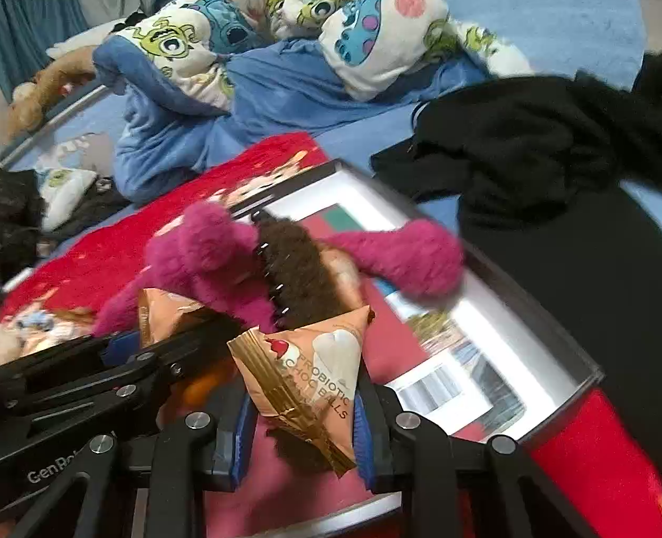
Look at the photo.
[request] How much distance separates the camera from the spot at pixel (279,311) (cm)? Number only.
[reply] 13.9
[request] Please tell me the depth of the spot at pixel (91,469) as seen from the camera. Measure in cm. Number only.
[reply] 4.8
[request] does the spot at pixel (229,420) sit closer to the lens than the spot at pixel (321,122) does
[reply] yes
[request] the spot at pixel (219,411) vs the spot at pixel (342,130), which is further away
[reply] spot at pixel (342,130)
[request] How far away does the spot at pixel (565,380) sit from the point where this was shot (cm)? Number only.
[reply] 9.8
